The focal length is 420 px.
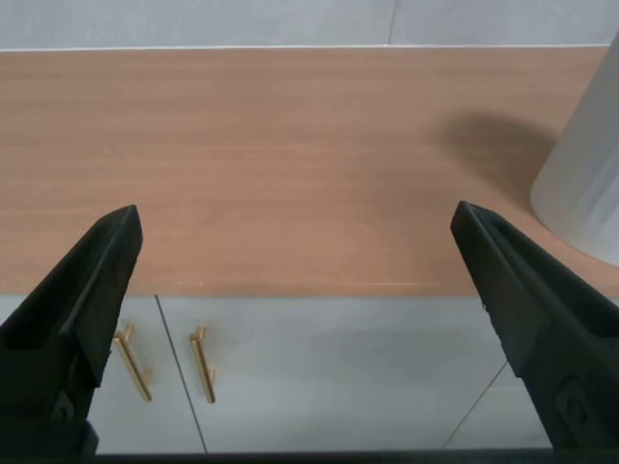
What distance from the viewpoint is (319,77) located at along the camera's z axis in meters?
0.73

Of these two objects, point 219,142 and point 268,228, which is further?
point 219,142

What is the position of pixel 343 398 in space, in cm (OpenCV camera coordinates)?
(4.9, 24.1, 60.7)

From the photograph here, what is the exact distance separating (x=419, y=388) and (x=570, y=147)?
1.171 ft

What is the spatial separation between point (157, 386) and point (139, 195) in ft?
0.86

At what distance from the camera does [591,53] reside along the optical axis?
866 millimetres

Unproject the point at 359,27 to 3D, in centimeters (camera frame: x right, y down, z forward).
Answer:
(9.6, -39.8, 82.3)

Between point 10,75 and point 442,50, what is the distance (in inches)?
32.14

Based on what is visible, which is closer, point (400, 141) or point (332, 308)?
point (332, 308)

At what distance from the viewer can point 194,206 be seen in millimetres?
460

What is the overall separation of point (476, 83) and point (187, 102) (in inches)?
19.39

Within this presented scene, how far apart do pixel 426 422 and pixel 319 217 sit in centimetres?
44.7

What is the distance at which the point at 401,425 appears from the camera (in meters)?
0.71

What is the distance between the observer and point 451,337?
48.0 cm

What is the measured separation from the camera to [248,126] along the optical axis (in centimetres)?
59.4

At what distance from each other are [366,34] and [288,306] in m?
0.64

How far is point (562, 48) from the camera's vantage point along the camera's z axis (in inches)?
34.74

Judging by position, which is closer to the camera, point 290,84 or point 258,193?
point 258,193

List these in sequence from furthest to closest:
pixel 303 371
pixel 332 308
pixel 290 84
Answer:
pixel 290 84
pixel 303 371
pixel 332 308

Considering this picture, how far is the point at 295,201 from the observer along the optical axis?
47.9cm

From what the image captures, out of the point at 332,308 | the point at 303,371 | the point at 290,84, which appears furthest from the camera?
the point at 290,84

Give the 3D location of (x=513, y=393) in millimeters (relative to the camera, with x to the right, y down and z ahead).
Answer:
(298, 237, 632)

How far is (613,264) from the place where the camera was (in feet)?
1.42
